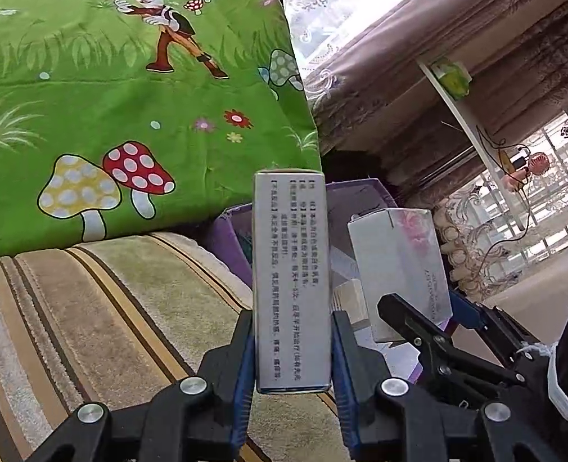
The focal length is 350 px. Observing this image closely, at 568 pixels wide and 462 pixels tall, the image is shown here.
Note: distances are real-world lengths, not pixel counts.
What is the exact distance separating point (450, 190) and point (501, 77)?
0.675m

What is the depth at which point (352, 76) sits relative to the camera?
1.041m

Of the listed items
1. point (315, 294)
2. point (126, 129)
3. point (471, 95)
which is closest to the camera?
point (315, 294)

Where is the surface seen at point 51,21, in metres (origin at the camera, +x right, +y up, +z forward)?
(-0.252, 0.225, 0.259)

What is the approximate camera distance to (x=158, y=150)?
283mm

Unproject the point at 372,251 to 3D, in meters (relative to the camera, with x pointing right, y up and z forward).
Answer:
(0.058, -0.014, 0.224)

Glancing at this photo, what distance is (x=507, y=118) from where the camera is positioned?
52.47 inches

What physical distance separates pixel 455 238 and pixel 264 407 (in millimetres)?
1881

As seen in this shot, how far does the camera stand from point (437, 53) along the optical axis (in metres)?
1.004

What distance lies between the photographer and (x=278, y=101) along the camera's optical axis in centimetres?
42.3

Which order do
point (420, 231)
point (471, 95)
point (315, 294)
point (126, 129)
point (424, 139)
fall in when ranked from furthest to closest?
point (424, 139) → point (471, 95) → point (126, 129) → point (420, 231) → point (315, 294)

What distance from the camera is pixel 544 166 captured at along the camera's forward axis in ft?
3.134

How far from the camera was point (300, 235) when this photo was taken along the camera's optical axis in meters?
0.112

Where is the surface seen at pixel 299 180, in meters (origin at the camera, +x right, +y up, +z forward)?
(0.005, 0.017, 0.116)

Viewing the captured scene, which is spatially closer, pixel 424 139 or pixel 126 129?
pixel 126 129

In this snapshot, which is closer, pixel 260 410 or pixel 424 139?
pixel 260 410

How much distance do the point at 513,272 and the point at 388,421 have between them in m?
1.914

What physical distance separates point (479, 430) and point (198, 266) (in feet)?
0.615

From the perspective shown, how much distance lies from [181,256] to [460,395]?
187 millimetres

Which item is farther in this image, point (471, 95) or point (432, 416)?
point (471, 95)

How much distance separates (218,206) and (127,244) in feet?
0.349

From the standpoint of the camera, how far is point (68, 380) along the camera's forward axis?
0.102 meters

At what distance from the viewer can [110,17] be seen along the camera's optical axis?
320 mm
